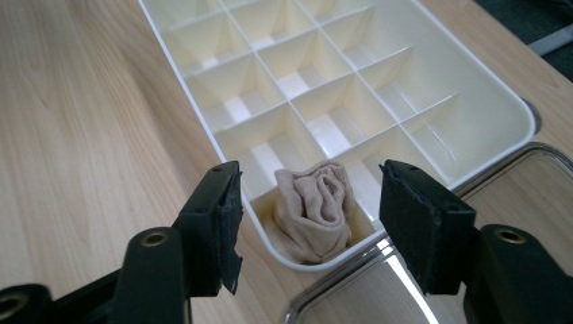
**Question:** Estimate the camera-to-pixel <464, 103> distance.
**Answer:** ~25.0 centimetres

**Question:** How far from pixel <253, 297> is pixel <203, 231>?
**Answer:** ~16.6 centimetres

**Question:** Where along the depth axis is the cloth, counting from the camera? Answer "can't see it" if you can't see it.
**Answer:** ~19.2 centimetres

